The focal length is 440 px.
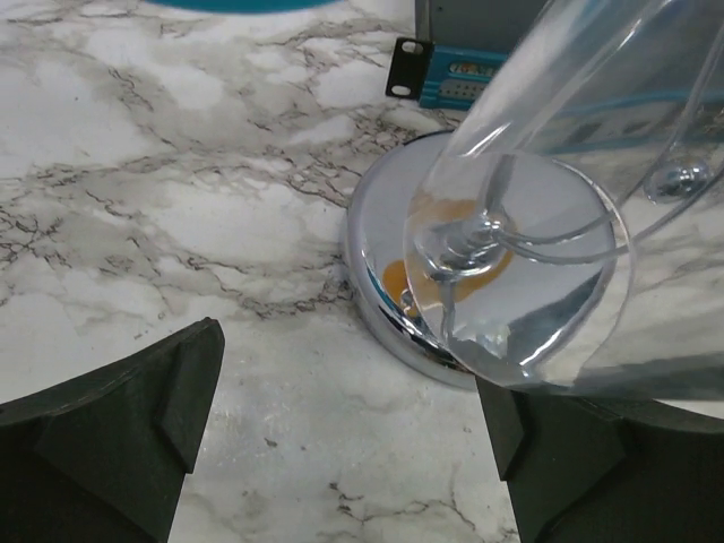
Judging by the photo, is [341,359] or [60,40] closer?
[341,359]

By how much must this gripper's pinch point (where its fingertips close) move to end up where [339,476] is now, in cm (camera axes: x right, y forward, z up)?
(-0.5, 4.5, -6.9)

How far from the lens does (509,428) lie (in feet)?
0.384

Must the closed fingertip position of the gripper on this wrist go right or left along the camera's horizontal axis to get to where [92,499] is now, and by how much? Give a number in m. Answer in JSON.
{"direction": "left", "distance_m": 0.043}

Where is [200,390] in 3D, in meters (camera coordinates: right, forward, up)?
(-0.050, 0.133, -0.034)

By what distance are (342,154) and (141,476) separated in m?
0.205

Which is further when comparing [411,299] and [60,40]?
[60,40]

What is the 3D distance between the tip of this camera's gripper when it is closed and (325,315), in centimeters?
7.4

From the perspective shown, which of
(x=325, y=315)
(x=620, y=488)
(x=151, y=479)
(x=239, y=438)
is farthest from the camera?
(x=325, y=315)

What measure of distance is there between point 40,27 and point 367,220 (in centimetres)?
24.5

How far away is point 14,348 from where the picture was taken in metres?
0.199

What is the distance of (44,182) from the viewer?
0.764ft

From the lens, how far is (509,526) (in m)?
0.193

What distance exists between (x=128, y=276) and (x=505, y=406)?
0.187 metres

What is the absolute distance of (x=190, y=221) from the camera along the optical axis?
0.767 feet

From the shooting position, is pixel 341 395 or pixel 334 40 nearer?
pixel 341 395

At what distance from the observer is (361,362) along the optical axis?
21.5 centimetres

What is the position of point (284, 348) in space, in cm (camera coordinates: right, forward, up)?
(-3.9, 21.3, -3.5)

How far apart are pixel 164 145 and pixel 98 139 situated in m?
0.036

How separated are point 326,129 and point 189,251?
0.109 metres

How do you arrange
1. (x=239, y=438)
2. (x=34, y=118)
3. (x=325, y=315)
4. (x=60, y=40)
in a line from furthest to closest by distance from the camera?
(x=60, y=40) > (x=34, y=118) > (x=325, y=315) > (x=239, y=438)

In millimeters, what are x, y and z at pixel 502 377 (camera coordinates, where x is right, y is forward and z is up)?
(38, 121, -28)

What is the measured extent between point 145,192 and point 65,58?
4.44 inches

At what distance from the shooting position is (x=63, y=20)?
279 millimetres

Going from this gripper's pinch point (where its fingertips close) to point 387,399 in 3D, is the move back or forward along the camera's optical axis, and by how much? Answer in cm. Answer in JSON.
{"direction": "forward", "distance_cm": 6.0}

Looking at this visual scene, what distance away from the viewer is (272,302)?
0.726 ft

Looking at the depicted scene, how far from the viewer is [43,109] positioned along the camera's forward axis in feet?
0.823
